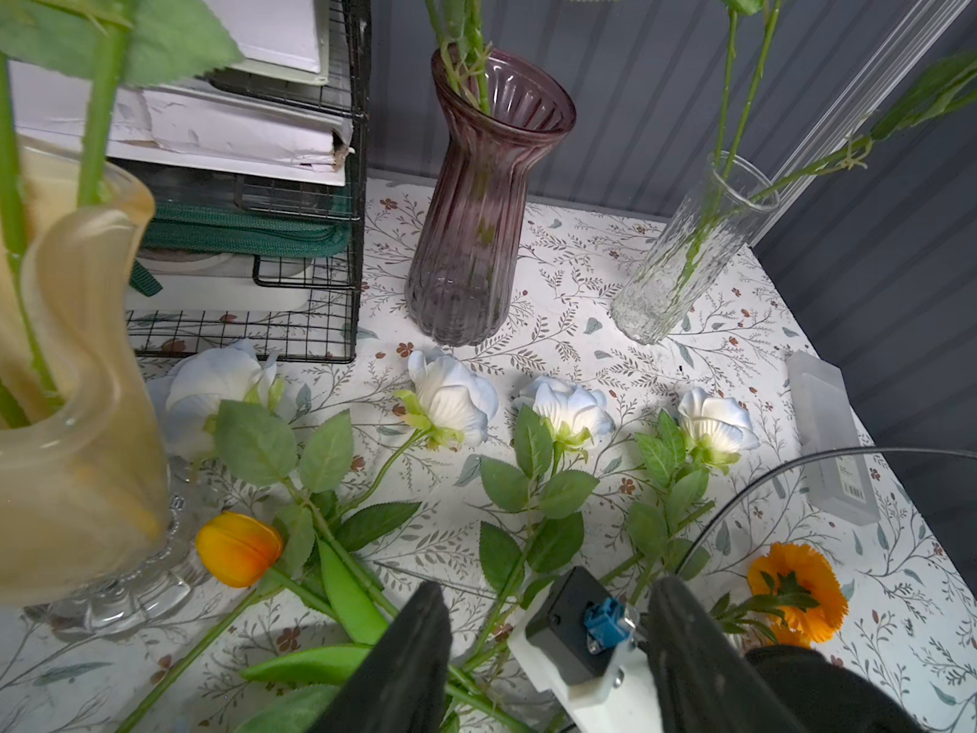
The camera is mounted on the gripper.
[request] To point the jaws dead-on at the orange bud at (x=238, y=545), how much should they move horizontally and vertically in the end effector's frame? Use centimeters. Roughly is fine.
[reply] 18 cm to the left, 11 cm down.
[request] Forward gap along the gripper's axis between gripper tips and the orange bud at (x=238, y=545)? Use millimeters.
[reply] Approximately 107 mm.
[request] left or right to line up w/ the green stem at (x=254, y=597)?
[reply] Left.
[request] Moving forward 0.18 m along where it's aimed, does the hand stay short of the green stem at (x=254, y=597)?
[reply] No.
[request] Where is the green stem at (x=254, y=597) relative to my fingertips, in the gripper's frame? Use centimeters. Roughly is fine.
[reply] 18 cm to the left, 15 cm down, 10 cm forward.
